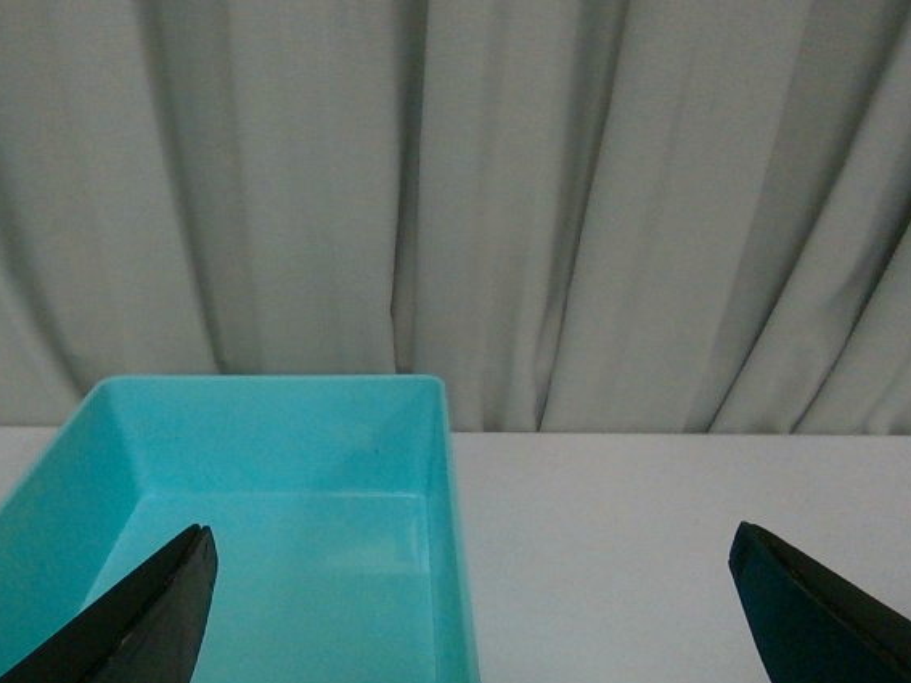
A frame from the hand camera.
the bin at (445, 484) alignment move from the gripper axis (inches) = 0.6 right and 6.2 down
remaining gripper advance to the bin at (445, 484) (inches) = 8.4
